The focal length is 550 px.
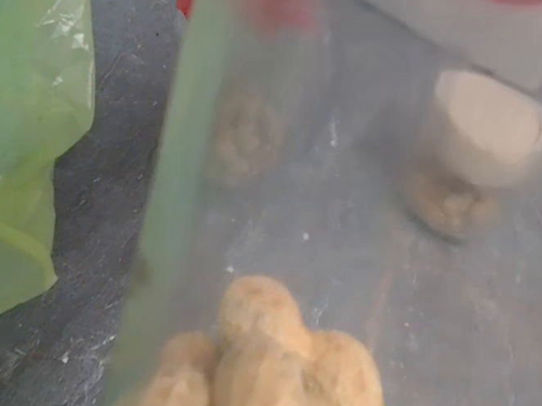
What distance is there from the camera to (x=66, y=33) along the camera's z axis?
0.20 metres

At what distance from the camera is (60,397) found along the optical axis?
258mm

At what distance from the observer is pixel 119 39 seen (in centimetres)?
42.8

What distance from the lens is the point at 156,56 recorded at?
0.42 meters

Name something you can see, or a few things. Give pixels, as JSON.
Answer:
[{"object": "clear jar", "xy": [522, 249]}]
